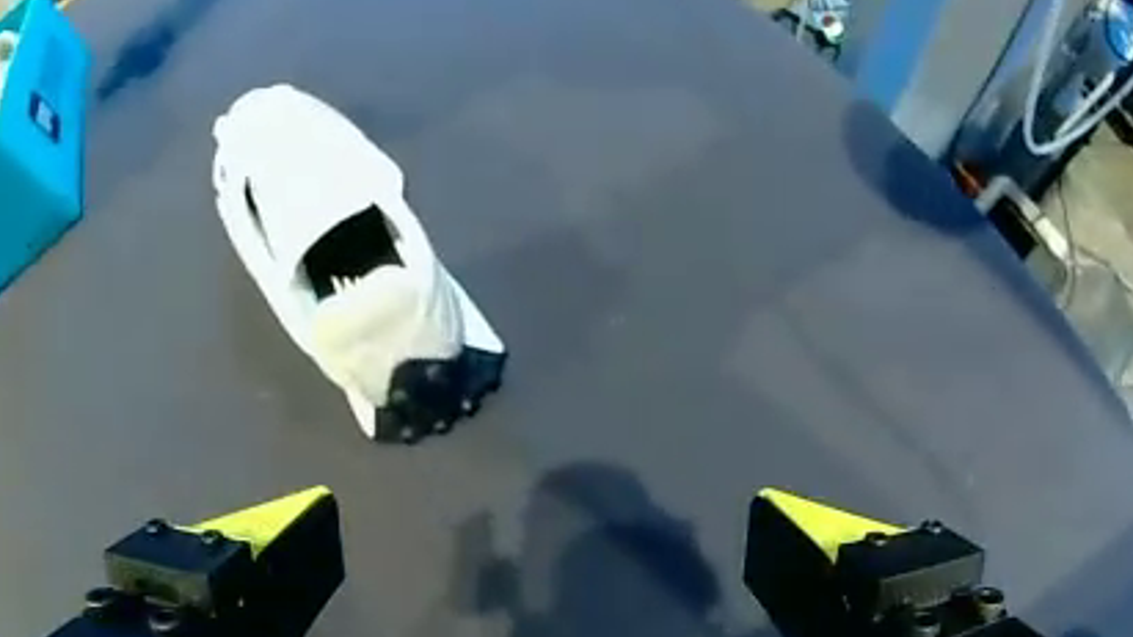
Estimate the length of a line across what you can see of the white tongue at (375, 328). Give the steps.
True span ≈ 6.5 cm
Edge pixels: (322, 366), (440, 284)
Span in pixels = √((440 - 322)² + (366 - 284)²) = 144 px
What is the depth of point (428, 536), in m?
0.292
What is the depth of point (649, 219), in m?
0.372
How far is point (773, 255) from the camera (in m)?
0.352
